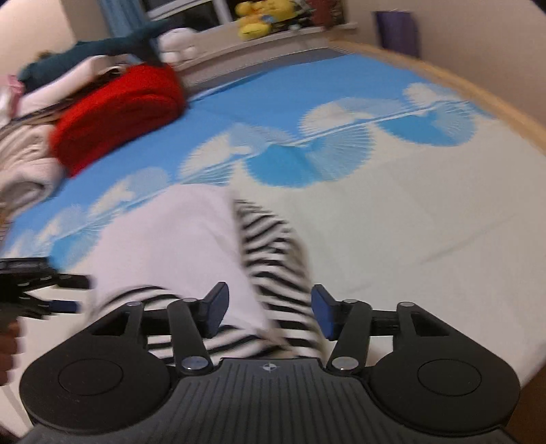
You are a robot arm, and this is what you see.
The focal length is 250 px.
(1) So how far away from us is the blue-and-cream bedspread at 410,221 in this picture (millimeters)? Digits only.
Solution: 306
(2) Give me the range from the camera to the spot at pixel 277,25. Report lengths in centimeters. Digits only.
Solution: 106.4
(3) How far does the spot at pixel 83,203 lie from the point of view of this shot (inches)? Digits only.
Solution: 24.0
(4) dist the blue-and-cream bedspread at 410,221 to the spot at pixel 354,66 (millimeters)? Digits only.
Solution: 807
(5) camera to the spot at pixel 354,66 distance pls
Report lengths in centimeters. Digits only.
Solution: 79.5
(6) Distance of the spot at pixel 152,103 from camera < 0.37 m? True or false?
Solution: false
